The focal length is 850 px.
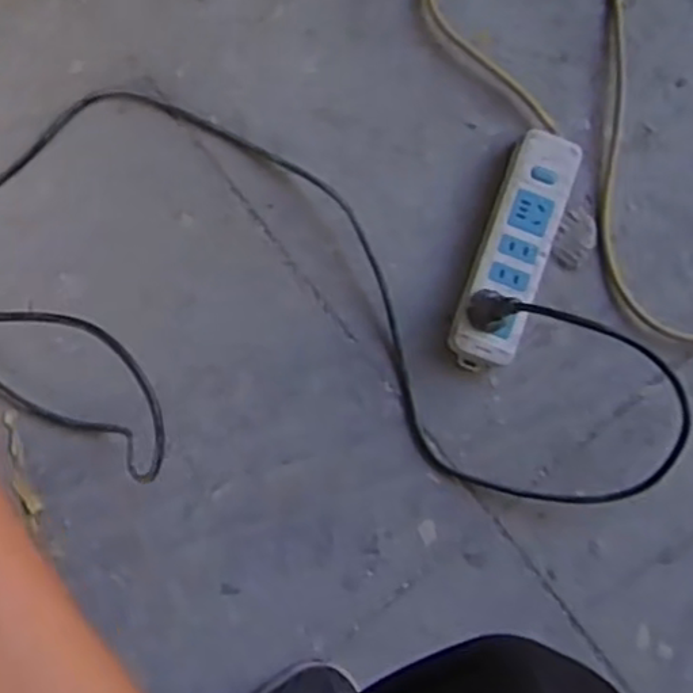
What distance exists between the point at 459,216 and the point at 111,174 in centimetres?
29.9

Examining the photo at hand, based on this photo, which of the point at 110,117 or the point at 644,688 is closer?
the point at 110,117

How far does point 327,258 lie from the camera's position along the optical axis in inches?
28.43

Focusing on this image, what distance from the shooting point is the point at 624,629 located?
765mm

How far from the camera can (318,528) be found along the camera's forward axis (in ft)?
2.35

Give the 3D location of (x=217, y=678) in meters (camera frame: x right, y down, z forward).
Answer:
(-0.105, 0.264, 0.701)

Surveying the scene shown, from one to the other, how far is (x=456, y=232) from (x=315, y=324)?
0.14 metres

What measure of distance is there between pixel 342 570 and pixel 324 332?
0.20 meters

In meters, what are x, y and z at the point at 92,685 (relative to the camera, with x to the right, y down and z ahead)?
(-0.115, 0.152, 0.389)

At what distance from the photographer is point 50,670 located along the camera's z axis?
38.0 centimetres

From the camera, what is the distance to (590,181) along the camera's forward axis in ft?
2.54

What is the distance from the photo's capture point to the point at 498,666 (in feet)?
1.17

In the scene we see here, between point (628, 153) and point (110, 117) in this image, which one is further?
point (628, 153)

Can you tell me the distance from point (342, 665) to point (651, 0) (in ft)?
2.15

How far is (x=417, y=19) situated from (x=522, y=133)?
14.0 cm

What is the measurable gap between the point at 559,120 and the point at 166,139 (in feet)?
1.17

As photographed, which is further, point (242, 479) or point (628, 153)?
point (628, 153)

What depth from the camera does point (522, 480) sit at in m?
0.76

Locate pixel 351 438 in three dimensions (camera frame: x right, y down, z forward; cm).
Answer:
(0.3, 7.6, 72.2)

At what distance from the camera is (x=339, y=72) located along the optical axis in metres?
0.74

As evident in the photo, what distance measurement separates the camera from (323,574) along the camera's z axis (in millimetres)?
713
